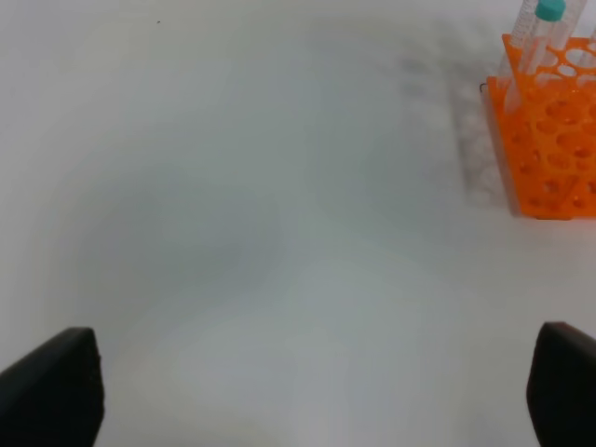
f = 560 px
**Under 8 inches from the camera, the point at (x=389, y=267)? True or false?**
false

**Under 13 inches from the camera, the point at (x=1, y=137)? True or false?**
false

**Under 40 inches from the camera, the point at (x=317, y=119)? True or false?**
true

